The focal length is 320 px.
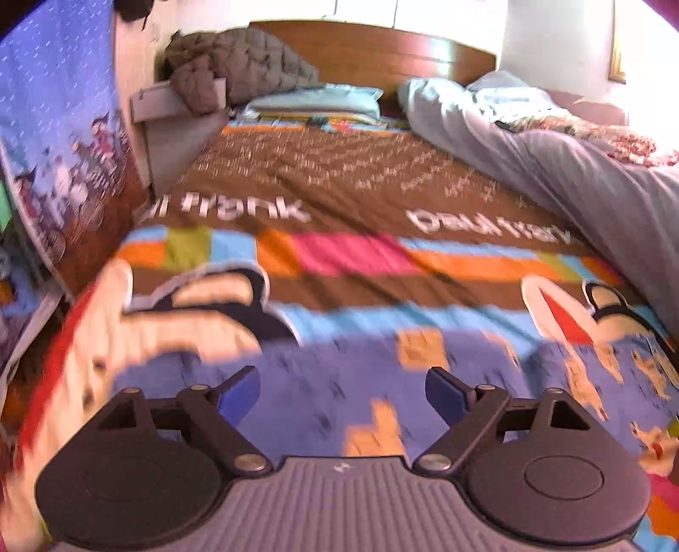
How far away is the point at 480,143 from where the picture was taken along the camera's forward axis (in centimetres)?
80.9

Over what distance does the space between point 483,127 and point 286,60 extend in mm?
1030

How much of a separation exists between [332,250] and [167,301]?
0.700 feet

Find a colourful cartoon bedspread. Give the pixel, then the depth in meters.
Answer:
(340,272), 0.373 meters

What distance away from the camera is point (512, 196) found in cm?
69.2

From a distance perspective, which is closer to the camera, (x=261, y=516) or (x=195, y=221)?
(x=261, y=516)

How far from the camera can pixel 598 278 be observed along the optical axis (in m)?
0.44

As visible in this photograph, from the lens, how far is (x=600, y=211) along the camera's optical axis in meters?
0.48

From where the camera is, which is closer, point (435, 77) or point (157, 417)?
point (157, 417)

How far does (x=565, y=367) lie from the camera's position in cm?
26.8

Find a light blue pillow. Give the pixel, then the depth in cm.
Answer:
[318, 102], 121.1 cm

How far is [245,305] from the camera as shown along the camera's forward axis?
306 mm

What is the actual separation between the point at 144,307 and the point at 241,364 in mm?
140

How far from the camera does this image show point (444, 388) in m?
0.12

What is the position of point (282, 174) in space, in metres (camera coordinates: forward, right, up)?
(0.610, -0.123, 0.248)

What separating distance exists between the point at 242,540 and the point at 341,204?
0.53 metres

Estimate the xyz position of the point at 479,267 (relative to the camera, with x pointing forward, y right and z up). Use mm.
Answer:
(423, 194, 40)

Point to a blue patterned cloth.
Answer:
(55,128)

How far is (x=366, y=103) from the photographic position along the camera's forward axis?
1.28 m

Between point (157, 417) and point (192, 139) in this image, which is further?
point (192, 139)

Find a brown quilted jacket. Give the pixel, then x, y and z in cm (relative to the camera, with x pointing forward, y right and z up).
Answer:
(238, 64), at (97.2, -41.9, 92.7)

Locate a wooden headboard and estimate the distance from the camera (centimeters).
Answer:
[382, 47], 132.3 centimeters
